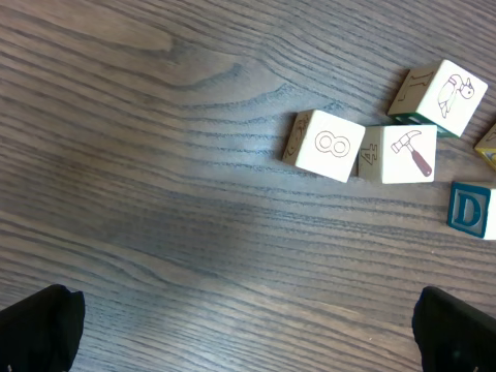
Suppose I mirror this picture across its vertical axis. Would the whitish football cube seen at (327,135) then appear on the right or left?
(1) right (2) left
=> 2
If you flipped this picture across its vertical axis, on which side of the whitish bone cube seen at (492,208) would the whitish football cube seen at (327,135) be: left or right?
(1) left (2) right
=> 2
